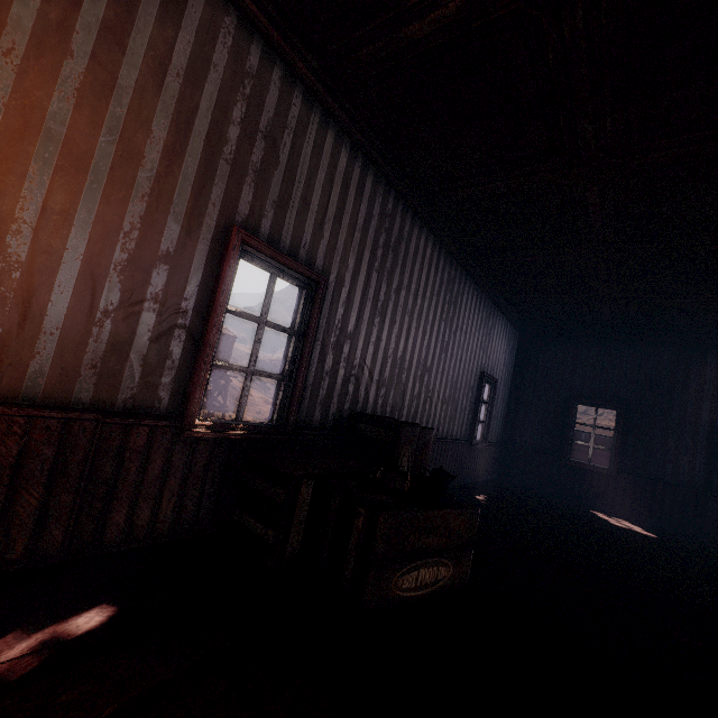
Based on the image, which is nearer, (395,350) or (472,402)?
(395,350)

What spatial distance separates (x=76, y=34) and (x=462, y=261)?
16.8 feet

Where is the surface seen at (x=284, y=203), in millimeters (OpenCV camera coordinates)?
(-633, -1319, 3047)

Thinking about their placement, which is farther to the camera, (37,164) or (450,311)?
(450,311)

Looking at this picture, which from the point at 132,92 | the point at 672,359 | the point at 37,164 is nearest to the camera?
the point at 37,164

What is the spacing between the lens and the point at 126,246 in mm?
2160

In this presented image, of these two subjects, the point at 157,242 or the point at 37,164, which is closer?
the point at 37,164

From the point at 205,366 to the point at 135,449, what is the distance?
0.68 meters

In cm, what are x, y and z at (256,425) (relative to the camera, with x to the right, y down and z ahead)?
(-86, 56, 301)

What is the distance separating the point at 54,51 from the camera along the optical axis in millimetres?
1820

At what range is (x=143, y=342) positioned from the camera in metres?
2.29

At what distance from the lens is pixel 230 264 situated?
8.59 ft

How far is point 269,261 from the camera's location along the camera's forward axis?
9.67ft

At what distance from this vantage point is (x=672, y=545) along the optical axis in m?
5.66

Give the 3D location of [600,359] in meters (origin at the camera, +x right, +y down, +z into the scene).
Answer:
(5.58, 0.01, 8.29)

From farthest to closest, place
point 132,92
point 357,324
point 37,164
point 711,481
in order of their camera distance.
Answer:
point 711,481, point 357,324, point 132,92, point 37,164

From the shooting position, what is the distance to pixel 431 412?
227 inches

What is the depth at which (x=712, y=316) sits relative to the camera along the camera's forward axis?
21.0ft

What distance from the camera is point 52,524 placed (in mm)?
1985

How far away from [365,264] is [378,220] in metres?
0.56

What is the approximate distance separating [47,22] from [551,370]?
31.7 feet

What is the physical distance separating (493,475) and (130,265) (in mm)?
8787

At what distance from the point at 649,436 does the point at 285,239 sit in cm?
847
